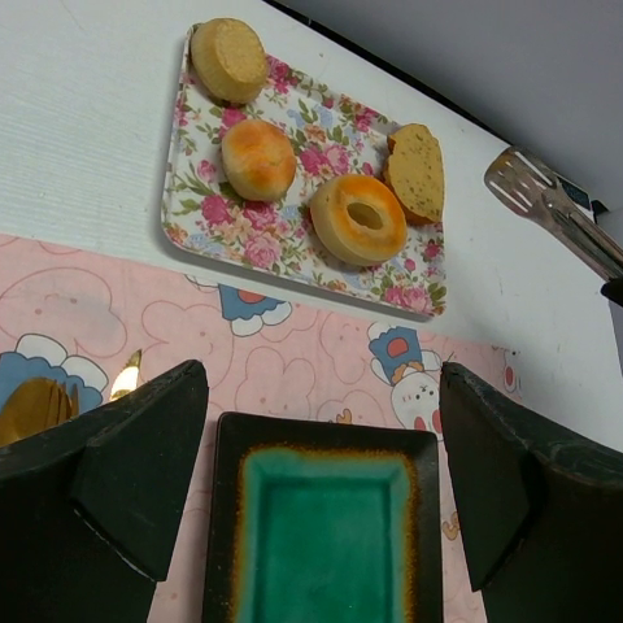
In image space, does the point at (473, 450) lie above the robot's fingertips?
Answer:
No
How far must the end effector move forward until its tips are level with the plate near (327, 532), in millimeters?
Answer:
Approx. 35 millimetres
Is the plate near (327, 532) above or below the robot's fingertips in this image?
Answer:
Below
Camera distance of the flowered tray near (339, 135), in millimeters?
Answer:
Approx. 511 millimetres
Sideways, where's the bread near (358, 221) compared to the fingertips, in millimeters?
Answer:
21 millimetres to the right
